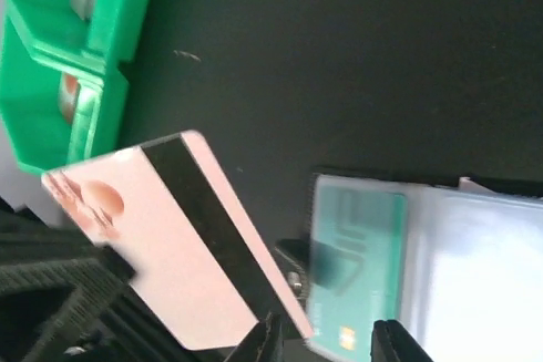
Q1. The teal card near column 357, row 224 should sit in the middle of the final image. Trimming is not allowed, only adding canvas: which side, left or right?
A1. Right

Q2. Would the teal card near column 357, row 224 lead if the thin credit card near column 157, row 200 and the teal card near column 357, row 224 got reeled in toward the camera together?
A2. No

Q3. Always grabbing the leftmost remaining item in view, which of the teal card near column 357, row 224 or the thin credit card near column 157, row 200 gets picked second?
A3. The teal card

